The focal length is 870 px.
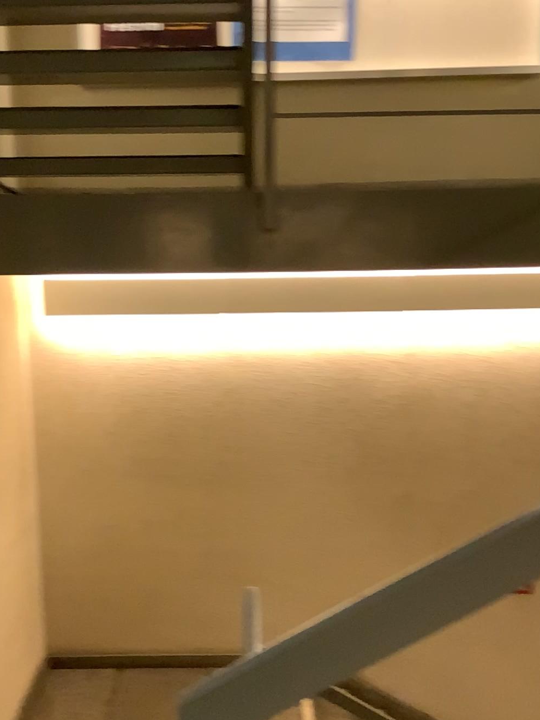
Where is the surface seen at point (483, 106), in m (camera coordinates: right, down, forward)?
(0.91, -1.08, 3.81)

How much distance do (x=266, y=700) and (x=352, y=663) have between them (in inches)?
5.1

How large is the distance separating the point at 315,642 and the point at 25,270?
3.05 meters

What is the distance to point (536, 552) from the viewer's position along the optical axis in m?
1.12

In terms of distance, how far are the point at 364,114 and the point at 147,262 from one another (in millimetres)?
1150

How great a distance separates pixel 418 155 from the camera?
3.87 m

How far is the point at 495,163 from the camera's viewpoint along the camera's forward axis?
388cm

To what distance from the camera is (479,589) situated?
1108mm

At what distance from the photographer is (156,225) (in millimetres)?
3963

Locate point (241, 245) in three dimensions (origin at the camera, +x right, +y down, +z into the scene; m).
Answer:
(-0.13, -0.52, 3.99)

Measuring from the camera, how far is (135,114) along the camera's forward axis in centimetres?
353

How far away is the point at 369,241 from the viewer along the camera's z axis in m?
3.98

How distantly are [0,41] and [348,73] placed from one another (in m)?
1.43

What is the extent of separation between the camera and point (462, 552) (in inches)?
43.6

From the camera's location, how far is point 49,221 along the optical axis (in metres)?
3.92

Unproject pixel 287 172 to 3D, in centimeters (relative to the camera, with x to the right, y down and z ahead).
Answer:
(7, -83, 387)
